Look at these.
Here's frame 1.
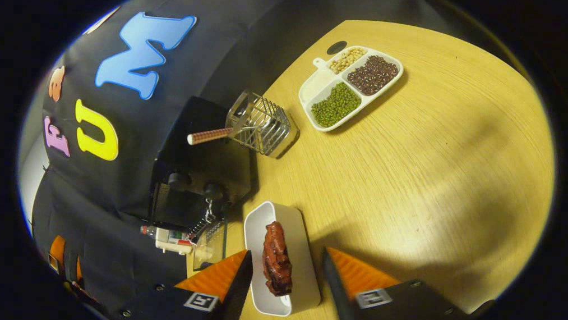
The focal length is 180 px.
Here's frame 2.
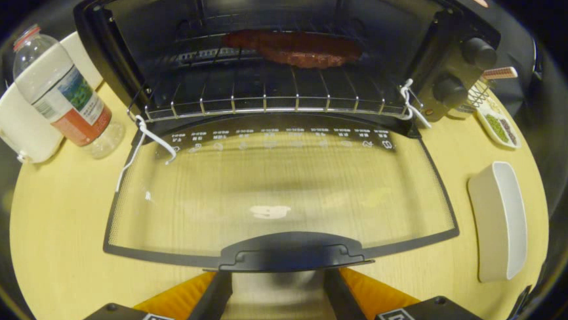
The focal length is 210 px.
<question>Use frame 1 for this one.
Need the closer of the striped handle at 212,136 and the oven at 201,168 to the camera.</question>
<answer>The striped handle</answer>
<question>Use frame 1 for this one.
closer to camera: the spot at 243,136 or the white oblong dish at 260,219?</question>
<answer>The white oblong dish at 260,219</answer>
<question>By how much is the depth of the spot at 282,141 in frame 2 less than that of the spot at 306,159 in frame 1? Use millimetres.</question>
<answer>62 mm</answer>
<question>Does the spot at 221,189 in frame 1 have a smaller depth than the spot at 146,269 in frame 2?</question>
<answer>Nope</answer>
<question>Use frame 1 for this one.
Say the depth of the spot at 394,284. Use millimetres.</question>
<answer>64 mm</answer>
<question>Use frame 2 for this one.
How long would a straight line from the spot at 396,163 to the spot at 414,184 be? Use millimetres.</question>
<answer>31 mm</answer>
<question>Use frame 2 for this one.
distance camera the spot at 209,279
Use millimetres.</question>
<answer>109 mm</answer>
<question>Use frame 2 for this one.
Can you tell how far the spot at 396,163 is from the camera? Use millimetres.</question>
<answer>191 mm</answer>
